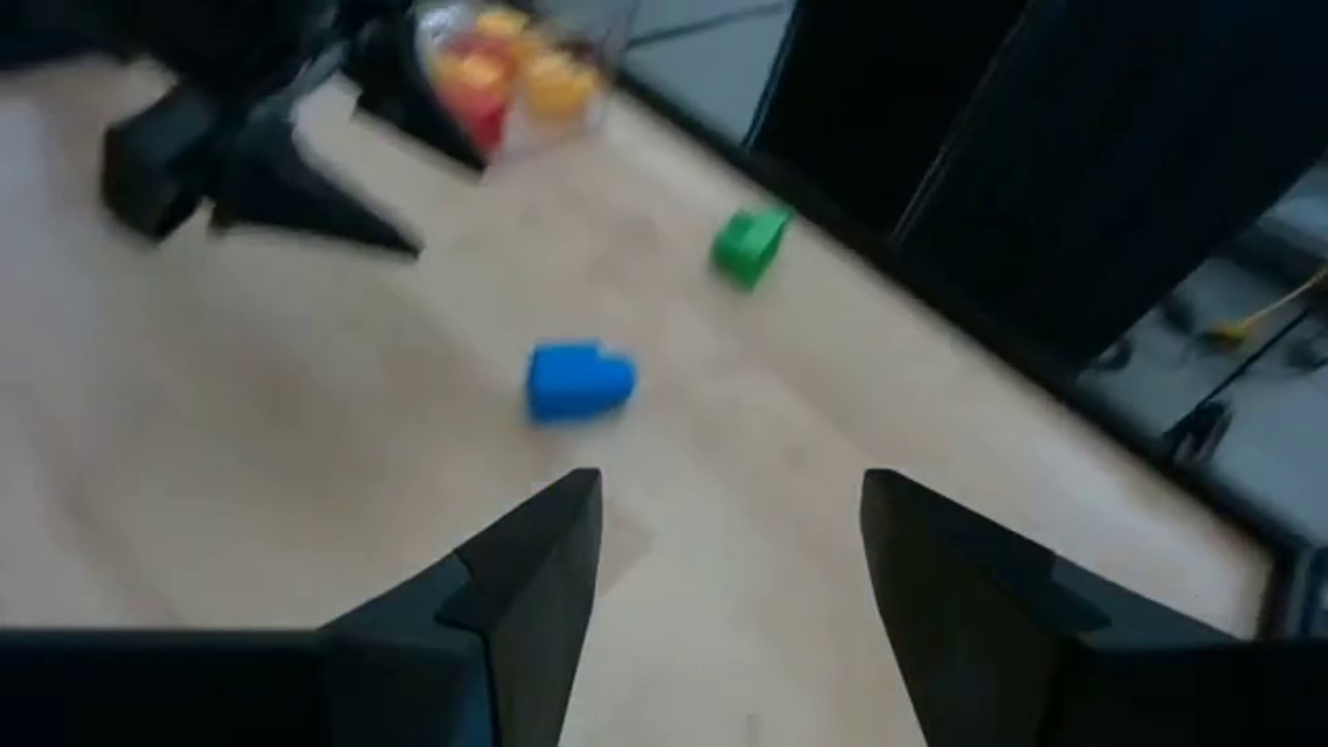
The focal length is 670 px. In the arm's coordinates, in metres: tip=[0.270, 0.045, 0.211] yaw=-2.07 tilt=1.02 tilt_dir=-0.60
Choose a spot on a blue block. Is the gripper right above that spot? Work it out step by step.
Blue block: at (577, 378)
Where the gripper would land: (608, 738)
Offset right in the image ≈ -0.030 m
Offset up in the image ≈ 0.174 m
Image right, in the arm's axes = (cos(yaw), sin(yaw)) = (cos(-2.07), sin(-2.07)) = (-0.479, -0.878)
Image up, in the arm's axes = (-sin(yaw), cos(yaw)) = (0.878, -0.479)
Move = offset right · image right + offset up · image up = -0.030 · (-0.479, -0.878) + 0.174 · (0.878, -0.479) = (0.167, -0.057) m
New position = tip + move = (0.270, 0.045) + (0.167, -0.057) = (0.437, -0.012) m
Distance to move = √(0.167² + (-0.057)²) = 0.176 m
Lined up (within 0.02 m)? 0.176 ≥ 0.02, so no
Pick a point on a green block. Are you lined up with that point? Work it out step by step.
Green block: at (748, 241)
Where the gripper would land: (608, 738)
Offset right in the image ≈ 0.079 m
Offset up in the image ≈ 0.317 m
Image right, in the arm's axes = (cos(yaw), sin(yaw)) = (cos(-2.07), sin(-2.07)) = (-0.479, -0.878)
Image up, in the arm's axes = (-sin(yaw), cos(yaw)) = (0.878, -0.479)
Move = offset right · image right + offset up · image up = 0.079 · (-0.479, -0.878) + 0.317 · (0.878, -0.479) = (0.240, -0.221) m
New position = tip + move = (0.270, 0.045) + (0.240, -0.221) = (0.510, -0.176) m
Distance to move = √(0.240² + (-0.221)²) = 0.326 m
Lined up (within 0.02 m)? 0.326 ≥ 0.02, so no
